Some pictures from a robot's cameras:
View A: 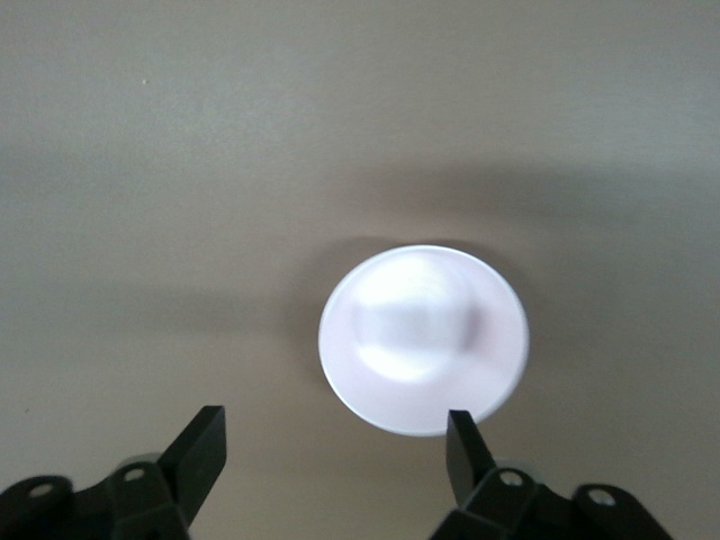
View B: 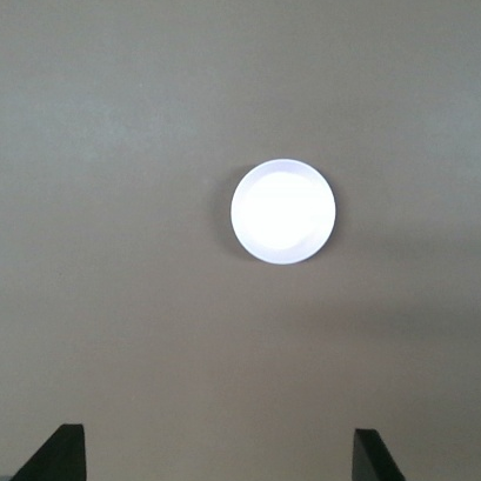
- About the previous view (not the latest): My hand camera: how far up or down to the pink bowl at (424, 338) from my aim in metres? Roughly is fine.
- Up by 0.01 metres.
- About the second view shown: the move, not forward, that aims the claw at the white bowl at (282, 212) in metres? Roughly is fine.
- Right by 0.05 metres and up by 0.11 metres.
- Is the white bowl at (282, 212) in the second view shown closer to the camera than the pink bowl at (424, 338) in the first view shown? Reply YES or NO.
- NO.
